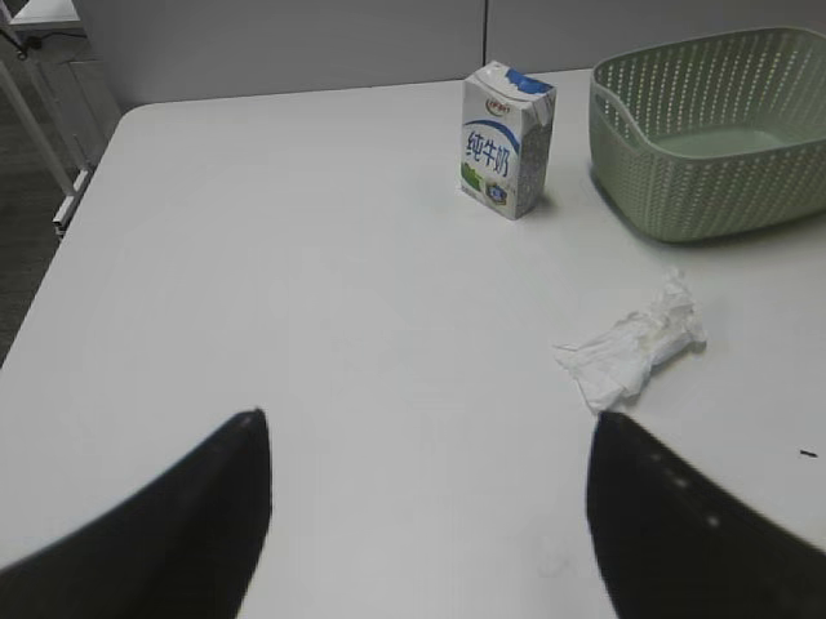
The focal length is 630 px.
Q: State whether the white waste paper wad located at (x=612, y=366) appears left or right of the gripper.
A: right
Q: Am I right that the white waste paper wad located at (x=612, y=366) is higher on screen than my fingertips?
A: yes
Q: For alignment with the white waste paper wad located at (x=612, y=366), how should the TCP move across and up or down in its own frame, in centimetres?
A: 11.9 cm to the right / 11.4 cm down
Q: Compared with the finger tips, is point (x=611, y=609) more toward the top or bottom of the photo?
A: bottom
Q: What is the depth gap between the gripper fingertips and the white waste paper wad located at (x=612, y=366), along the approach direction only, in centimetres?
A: 24.9 cm
